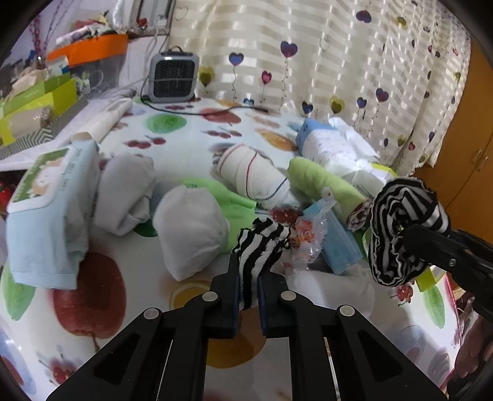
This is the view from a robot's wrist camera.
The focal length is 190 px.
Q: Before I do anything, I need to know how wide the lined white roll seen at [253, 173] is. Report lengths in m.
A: roughly 0.050 metres
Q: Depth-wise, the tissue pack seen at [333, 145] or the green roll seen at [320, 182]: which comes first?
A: It looks like the green roll is nearer.
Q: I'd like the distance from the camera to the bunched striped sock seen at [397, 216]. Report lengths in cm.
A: The camera is 10.1 centimetres from the bunched striped sock seen at [397, 216].
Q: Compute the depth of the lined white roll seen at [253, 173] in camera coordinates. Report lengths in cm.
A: About 19.0 centimetres from the camera.
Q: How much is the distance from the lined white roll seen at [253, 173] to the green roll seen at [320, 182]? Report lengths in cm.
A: I get 7.4 centimetres.
